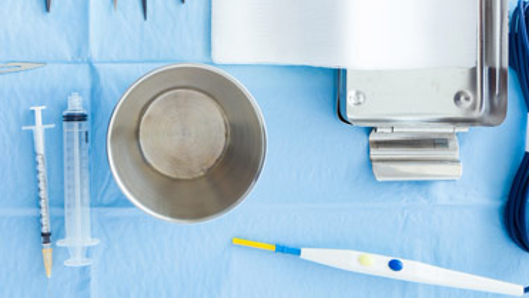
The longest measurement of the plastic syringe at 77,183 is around 12 centimetres.
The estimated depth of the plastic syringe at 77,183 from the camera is 69 centimetres.
